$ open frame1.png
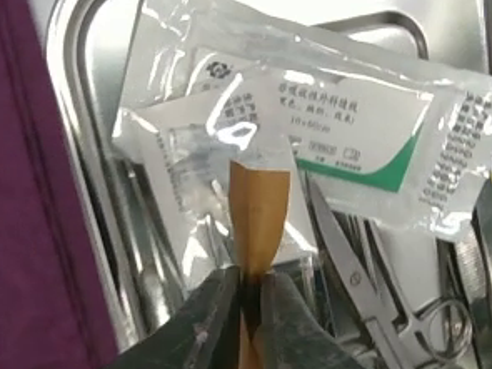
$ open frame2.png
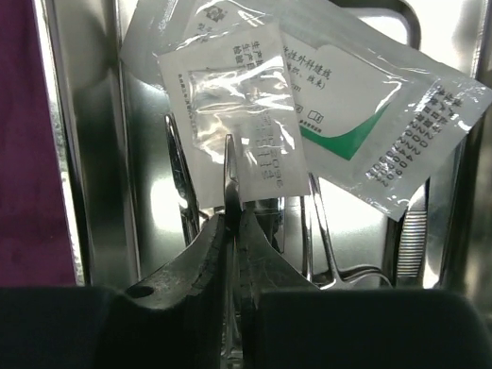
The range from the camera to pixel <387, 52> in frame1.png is 21.6 cm.
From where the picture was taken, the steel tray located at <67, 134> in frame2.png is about 11.7 cm away.
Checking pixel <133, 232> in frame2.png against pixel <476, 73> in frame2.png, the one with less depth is pixel <476, 73> in frame2.png.
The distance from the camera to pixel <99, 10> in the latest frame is 13.5 cm.
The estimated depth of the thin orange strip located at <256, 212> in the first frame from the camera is 14.2 cm.
